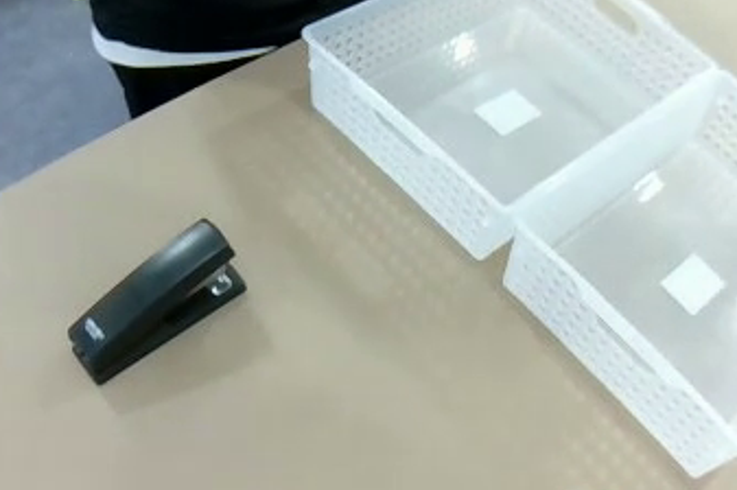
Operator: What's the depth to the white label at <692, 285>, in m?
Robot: 0.553 m.
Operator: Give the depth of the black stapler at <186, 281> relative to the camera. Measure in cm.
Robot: 47.8 cm.
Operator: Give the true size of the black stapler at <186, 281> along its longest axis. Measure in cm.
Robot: 11.4 cm.
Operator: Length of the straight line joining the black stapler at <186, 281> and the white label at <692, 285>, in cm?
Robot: 37.8 cm.
